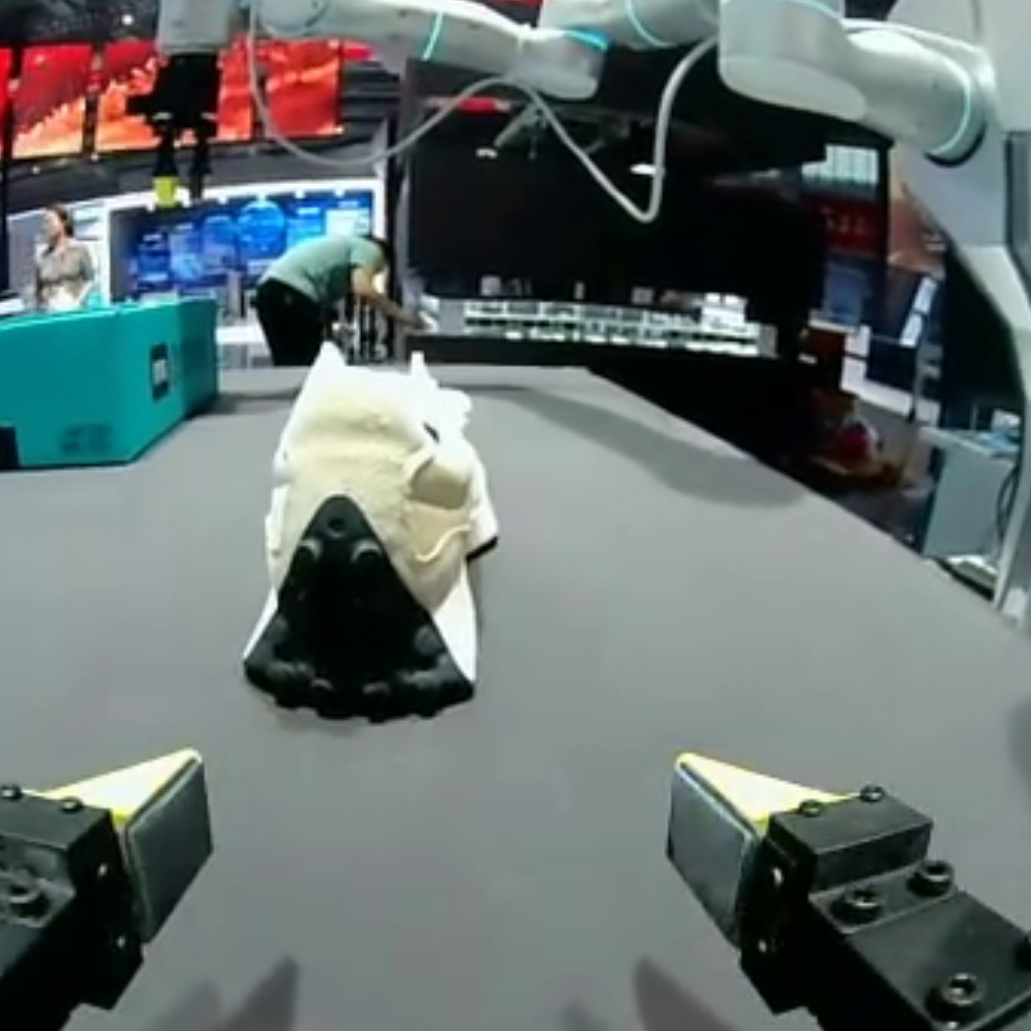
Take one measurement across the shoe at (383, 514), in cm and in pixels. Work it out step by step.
Real size ~ 12.3 cm
Edge pixels: (353, 715), (405, 377)
Size in pixels = sqrt((405 - 353)**2 + (715 - 377)**2) = 342 px
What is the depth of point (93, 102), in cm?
370.6
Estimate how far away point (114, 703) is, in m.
0.224
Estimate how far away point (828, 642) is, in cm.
28.3
